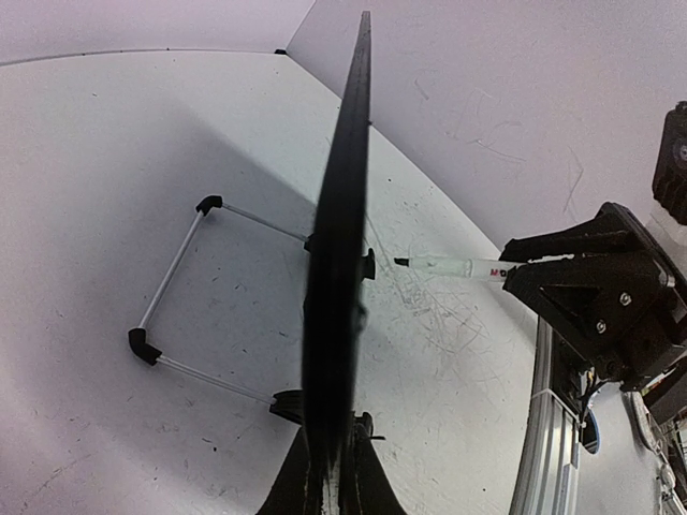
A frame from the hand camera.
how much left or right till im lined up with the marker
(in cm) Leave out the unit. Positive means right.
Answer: 6.8
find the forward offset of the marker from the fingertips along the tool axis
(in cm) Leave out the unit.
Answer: 7.1
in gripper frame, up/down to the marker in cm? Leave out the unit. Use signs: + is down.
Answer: -1.4
